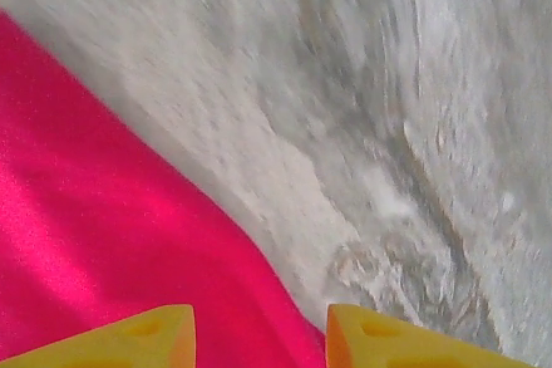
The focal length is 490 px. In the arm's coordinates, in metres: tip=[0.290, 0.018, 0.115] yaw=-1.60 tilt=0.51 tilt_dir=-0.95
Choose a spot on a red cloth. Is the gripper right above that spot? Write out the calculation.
Red cloth: pixel (16, 224)
Spot straight below the gripper: (153, 207)
Gap right in the picture ~ -0.046 m
Gap up in the picture ~ -0.001 m
Picture right, in the arm's axes = (cos(yaw), sin(yaw)) = (cos(-1.60), sin(-1.60)) = (-0.029, -1.000)
Picture up, in the arm's axes = (-sin(yaw), cos(yaw)) = (1.000, -0.029)
Move = gap right * picture right + gap up * picture up = -0.046 * (-0.029, -1.000) + (-0.001) * (1.000, -0.029) = (0.000, 0.046) m
New position = tip + move = (0.290, 0.018) + (0.000, 0.046) = (0.290, 0.064) m
Distance to move = sqrt(0.000**2 + 0.046**2) = 0.046 m
Lined up (within 0.02 m)? 0.046 >= 0.02, so no
